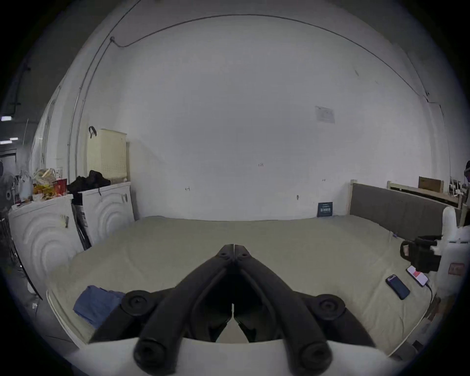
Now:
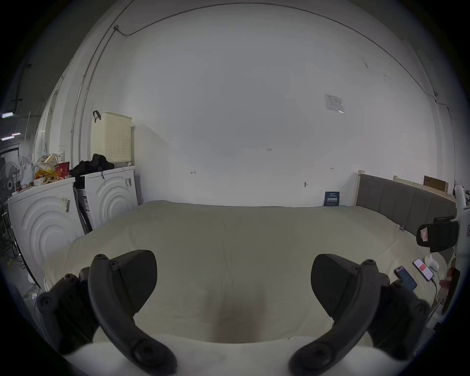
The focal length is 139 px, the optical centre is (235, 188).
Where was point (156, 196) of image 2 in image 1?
[152, 211]
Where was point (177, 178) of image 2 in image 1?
[172, 194]
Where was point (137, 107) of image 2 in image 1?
[132, 123]
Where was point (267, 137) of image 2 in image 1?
[258, 152]
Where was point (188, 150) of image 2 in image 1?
[182, 167]
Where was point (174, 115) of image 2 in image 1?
[168, 132]
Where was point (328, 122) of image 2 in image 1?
[319, 134]
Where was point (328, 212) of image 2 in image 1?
[321, 224]
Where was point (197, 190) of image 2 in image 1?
[192, 206]
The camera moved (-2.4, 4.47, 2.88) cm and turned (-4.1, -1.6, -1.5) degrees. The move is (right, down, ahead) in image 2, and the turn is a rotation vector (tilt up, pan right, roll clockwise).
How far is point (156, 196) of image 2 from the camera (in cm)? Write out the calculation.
Match in image 1: (152, 211)
Lens distortion: too large to triangulate
Depth by eye ≈ 124.2 cm
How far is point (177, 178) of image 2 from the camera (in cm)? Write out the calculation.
Match in image 1: (172, 194)
Lens distortion: small
Corrected for the turn = (172, 194) rotated by (4.1, 1.6, 1.5) degrees = (177, 182)
Disparity in y = 182 - 178 = 4 px, too small to triangulate
Depth by eye ≈ 118.3 cm
